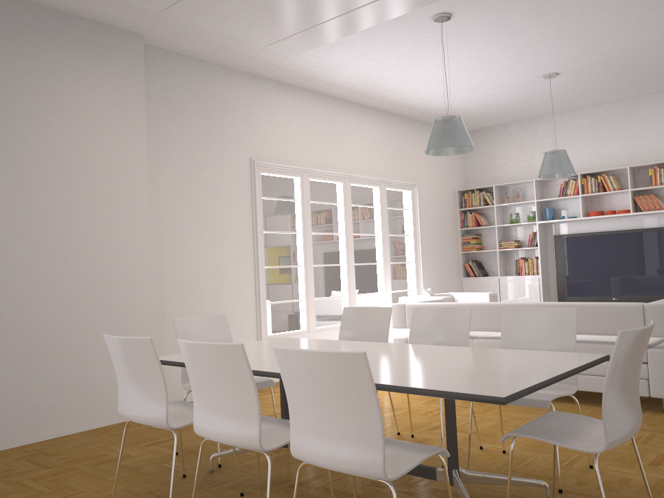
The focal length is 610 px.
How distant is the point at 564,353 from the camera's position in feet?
10.6

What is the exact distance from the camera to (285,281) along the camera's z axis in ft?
23.5

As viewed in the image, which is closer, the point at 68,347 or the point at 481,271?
the point at 68,347

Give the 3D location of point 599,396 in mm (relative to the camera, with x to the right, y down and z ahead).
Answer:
(2375, 1308, 5453)

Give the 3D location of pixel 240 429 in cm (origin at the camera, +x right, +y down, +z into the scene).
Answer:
(-40, 79, 267)

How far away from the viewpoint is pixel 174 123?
605 cm

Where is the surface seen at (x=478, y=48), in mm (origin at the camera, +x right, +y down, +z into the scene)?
(1550, -2124, 6421)

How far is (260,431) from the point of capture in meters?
2.63

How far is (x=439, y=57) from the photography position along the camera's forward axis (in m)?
6.64

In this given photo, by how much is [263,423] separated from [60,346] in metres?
2.63

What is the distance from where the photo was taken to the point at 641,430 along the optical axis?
4.32 meters

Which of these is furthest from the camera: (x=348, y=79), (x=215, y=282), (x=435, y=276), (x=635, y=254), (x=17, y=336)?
(x=435, y=276)

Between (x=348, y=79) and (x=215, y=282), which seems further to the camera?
(x=348, y=79)

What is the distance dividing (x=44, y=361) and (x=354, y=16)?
375cm

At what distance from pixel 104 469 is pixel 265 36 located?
371 centimetres

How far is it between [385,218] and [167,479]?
5562 mm

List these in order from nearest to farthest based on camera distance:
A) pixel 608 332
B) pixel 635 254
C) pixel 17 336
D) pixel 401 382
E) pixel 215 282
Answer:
pixel 401 382 < pixel 17 336 < pixel 608 332 < pixel 215 282 < pixel 635 254

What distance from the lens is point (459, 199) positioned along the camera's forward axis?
10243 millimetres

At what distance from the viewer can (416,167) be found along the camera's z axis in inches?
367

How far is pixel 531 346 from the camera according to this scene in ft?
12.5

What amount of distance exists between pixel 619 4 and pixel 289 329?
472 centimetres

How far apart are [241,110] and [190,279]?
6.55ft

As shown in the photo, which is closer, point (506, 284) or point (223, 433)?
point (223, 433)
